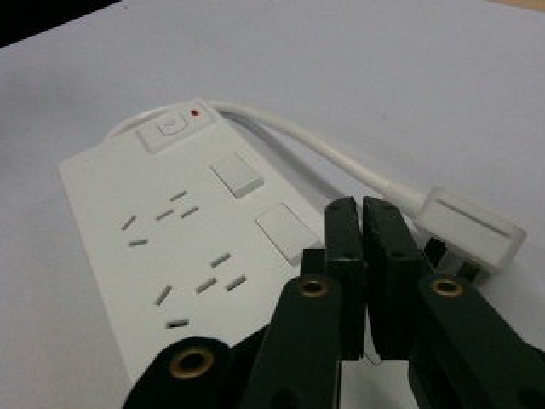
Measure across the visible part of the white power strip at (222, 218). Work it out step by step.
Real size ≈ 8.6 cm
Opposite edges: (91, 265), (298, 191)
Size in pixels = √((298 − 91)² + (265 − 191)²) = 220 px
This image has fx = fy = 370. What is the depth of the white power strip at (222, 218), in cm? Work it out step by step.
Distance = focal length × real size ÷ size in pixels = 370 × 8.6 ÷ 220 = 14.5 cm
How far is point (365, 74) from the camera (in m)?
0.26
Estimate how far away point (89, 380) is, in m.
0.14
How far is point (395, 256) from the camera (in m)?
0.08
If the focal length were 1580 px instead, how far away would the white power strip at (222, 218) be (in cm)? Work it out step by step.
Distance = focal length × real size ÷ size in pixels = 1580 × 8.6 ÷ 220 = 61.8 cm
